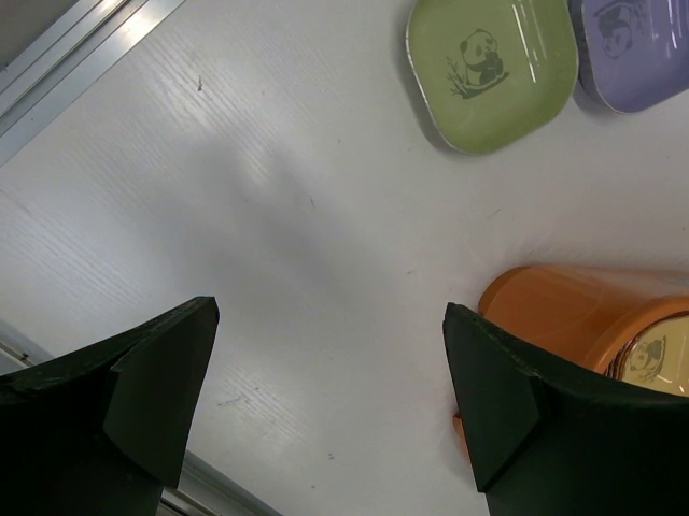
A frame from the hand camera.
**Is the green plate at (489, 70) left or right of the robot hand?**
right

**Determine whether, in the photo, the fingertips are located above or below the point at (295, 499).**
above

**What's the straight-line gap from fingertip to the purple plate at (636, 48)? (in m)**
0.438 meters

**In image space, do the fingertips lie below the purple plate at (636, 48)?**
yes

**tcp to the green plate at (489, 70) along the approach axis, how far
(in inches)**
11.3 inches

